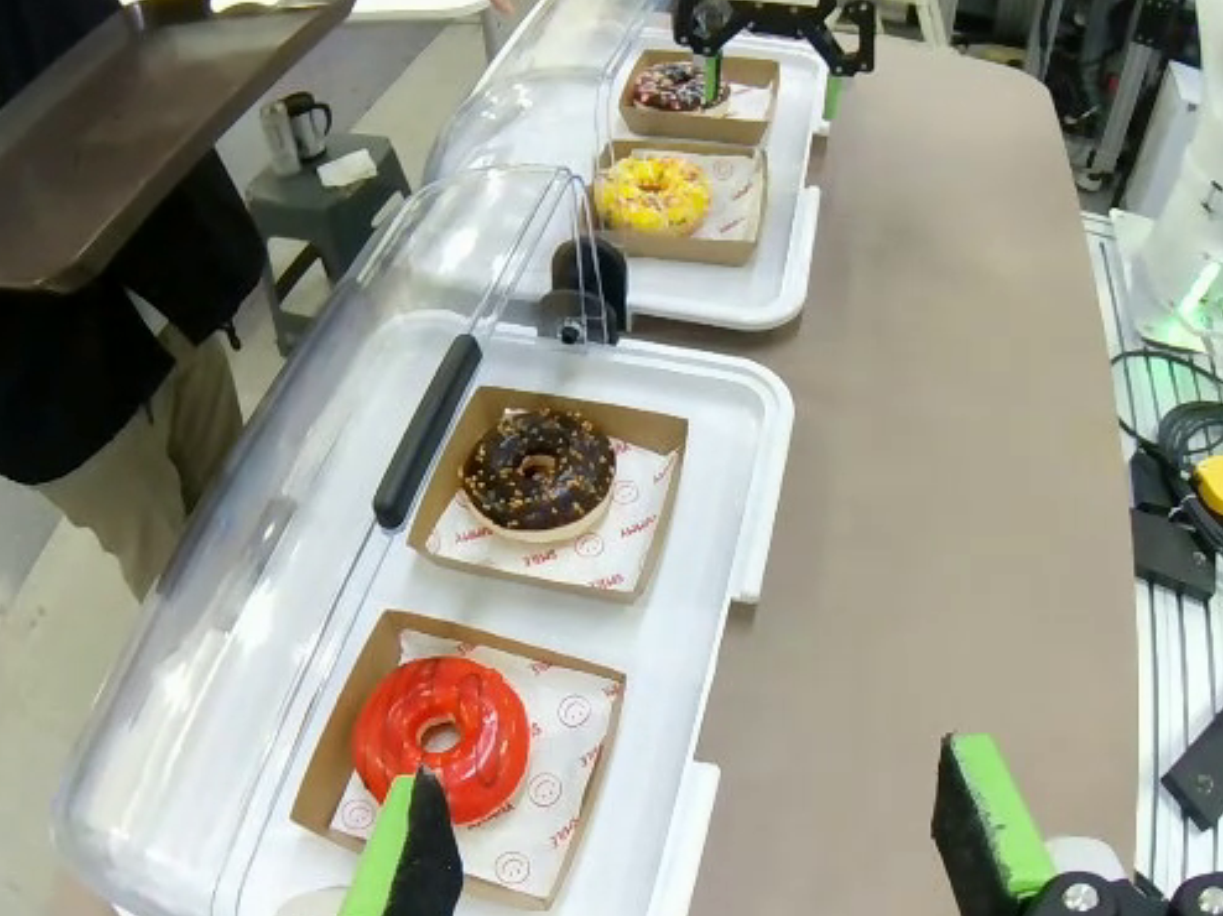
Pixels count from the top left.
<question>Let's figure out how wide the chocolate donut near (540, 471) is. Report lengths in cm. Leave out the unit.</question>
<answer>9.2</answer>
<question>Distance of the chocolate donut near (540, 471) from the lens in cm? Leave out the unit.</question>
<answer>53.6</answer>
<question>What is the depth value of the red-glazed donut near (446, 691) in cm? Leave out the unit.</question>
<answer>45.1</answer>
